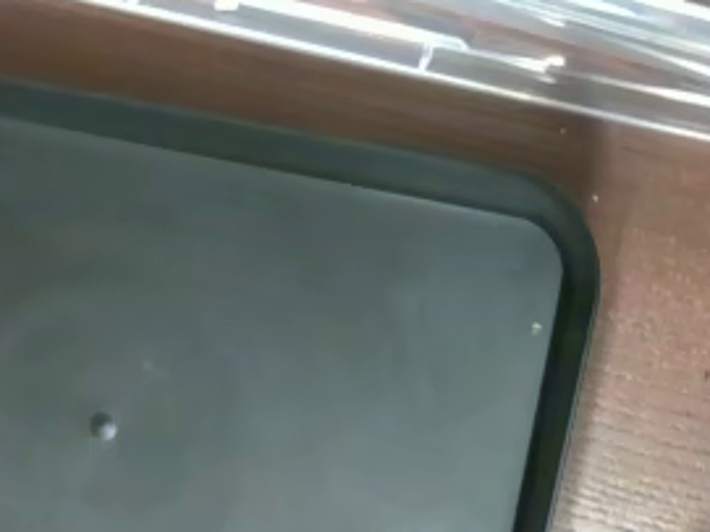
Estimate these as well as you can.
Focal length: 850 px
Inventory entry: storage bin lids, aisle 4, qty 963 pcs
- Find the depth of point (509,150).
- 23.3 centimetres
- Point (582,347) — depth?
- 22.7 centimetres
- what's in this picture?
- A blurry close-up of the rounded corner of a dark grey, tray-like object on a brown surface, with something clear and shiny along the top.
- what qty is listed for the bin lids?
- 963 pcs
- how far away is the black tray seen at (129,376) from the camera in this shot
- 26.5 centimetres
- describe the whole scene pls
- A dark grey or black flat object with a raised rim and a rounded corner fills the left and lower part of the view. It rests on a brown surface, and a clear, shiny plastic-looking item runs along the top edge. The image is a bit blurry, with bright reflections on the clear item.
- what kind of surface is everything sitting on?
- It's a brown surface that looks like wood.
